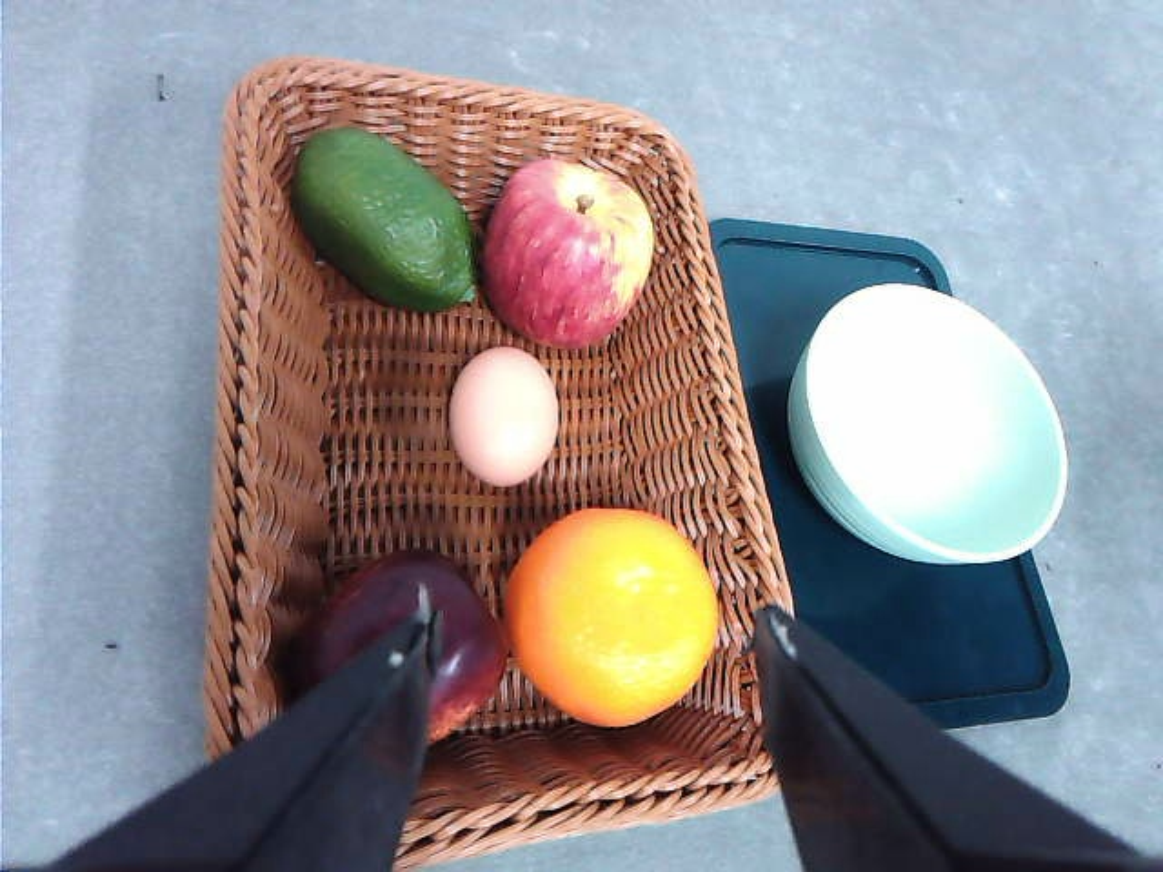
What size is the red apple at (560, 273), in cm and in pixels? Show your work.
Physical size ≈ 7.4 cm
Opposite edges: (540, 340), (592, 170)
Apparent size = √((592 − 540)² + (340 − 170)²) = 178 px
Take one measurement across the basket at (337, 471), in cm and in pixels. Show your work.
Physical size ≈ 19.8 cm
Opposite edges: (215, 457), (760, 475)
Apparent size = √((760 − 215)² + (475 − 457)²) = 545 px
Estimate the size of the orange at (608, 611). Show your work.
Physical size ≈ 7.4 cm
Opposite edges: (536, 539), (686, 689)
Apparent size = √((686 − 536)² + (689 − 539)²) = 212 px
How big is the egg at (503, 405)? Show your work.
Physical size ≈ 5.8 cm
Opposite edges: (503, 347), (503, 485)
Apparent size = 485 − 347 = 138 px
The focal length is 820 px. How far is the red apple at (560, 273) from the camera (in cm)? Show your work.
Distance from the camera = focal length × physical size ÷ apparent size = 820 × 7.4 ÷ 178 = 34.1 cm
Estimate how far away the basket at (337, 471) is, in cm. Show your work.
Distance from the camera = focal length × physical size ÷ apparent size = 820 × 19.8 ÷ 545 = 29.8 cm
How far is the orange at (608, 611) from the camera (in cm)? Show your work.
Distance from the camera = focal length × physical size ÷ apparent size = 820 × 7.4 ÷ 212 = 28.6 cm
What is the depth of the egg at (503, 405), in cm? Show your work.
Distance from the camera = focal length × physical size ÷ apparent size = 820 × 5.8 ÷ 138 = 34.5 cm
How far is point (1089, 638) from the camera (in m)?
0.434
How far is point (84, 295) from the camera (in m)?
0.334
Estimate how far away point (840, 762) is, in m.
0.090
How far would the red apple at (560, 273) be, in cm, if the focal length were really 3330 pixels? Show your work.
Distance from the camera = focal length × physical size ÷ apparent size = 3330 × 7.4 ÷ 178 = 138.4 cm
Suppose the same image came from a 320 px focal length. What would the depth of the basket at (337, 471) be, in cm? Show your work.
Distance from the camera = focal length × physical size ÷ apparent size = 320 × 19.8 ÷ 545 = 11.6 cm
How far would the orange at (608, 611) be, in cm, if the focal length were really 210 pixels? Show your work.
Distance from the camera = focal length × physical size ÷ apparent size = 210 × 7.4 ÷ 212 = 7.3 cm
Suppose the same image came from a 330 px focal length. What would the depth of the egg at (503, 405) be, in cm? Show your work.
Distance from the camera = focal length × physical size ÷ apparent size = 330 × 5.8 ÷ 138 = 13.9 cm
